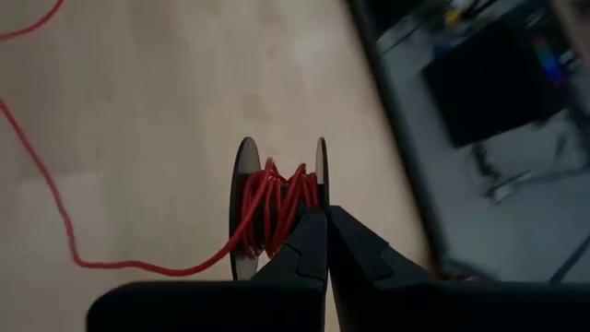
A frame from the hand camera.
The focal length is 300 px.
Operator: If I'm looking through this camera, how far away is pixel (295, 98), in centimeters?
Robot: 34.2 cm
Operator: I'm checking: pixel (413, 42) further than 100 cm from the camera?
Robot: yes
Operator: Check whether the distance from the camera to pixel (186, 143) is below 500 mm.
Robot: yes
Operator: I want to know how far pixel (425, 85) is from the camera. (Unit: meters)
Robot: 1.986 m
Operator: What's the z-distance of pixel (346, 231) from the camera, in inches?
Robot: 3.2 in
